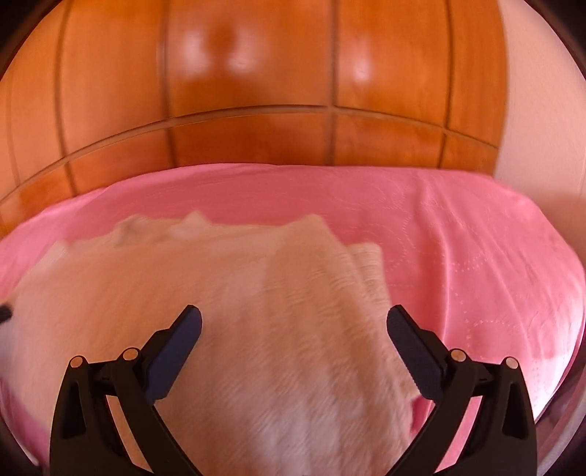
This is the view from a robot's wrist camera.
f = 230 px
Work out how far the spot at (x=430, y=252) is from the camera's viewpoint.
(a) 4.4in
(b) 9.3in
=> (b)
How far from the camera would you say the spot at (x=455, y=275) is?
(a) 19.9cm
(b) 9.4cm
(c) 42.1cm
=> (a)
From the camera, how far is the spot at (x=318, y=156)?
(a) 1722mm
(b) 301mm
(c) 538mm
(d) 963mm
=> (c)
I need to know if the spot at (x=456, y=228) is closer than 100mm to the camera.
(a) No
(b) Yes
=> (a)
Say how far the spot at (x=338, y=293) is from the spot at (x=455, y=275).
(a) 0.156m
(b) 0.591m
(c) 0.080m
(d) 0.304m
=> (a)
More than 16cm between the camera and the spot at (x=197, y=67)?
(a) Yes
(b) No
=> (a)
